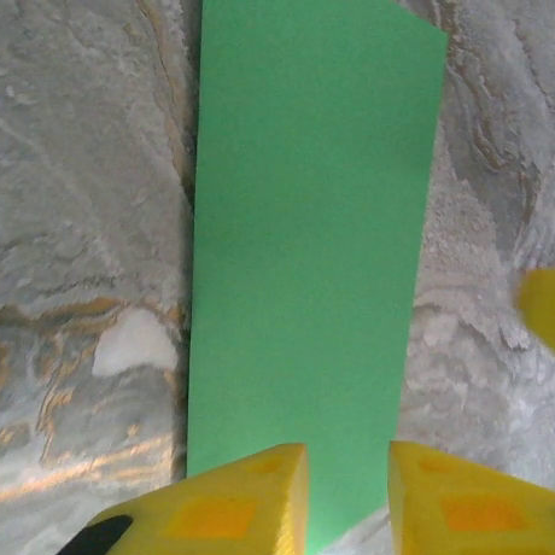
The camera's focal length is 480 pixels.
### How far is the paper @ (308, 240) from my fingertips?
8cm

